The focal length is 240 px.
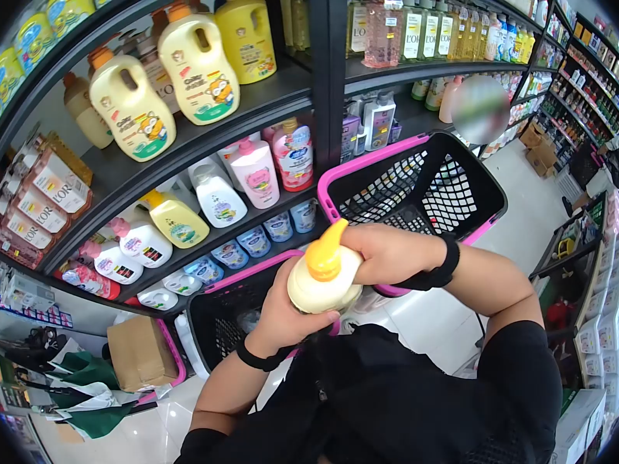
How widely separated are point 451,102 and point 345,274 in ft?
2.916

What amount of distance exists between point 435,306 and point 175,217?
4.819 ft

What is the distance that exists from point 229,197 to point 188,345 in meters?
0.736

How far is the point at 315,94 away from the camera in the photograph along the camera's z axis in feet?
1.404

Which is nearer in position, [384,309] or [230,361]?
[230,361]

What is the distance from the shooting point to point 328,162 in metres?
0.641

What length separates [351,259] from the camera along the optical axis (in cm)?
26.8

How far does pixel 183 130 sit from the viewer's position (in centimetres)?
38.1

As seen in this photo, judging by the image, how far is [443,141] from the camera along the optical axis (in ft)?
2.311

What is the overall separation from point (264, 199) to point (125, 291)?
58.5 cm

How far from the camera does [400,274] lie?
254mm

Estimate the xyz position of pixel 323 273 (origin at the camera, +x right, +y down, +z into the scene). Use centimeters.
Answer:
(1.4, 4.1, 23.2)

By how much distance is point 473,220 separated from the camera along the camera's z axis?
74.7cm

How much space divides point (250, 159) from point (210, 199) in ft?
0.475

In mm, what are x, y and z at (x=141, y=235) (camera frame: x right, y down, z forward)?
(-441, 12, 511)

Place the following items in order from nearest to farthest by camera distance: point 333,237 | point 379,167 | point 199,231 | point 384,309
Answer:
point 333,237 → point 199,231 → point 379,167 → point 384,309

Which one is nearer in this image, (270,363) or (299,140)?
(270,363)

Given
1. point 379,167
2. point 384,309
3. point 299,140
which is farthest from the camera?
point 384,309

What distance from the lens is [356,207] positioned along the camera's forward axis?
0.853 metres

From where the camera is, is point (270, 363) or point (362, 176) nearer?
point (270, 363)

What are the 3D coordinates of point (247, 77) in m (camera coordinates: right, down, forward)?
(-0.133, -0.327, 0.415)

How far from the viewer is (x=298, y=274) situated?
0.871ft

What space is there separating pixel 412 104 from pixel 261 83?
808 mm
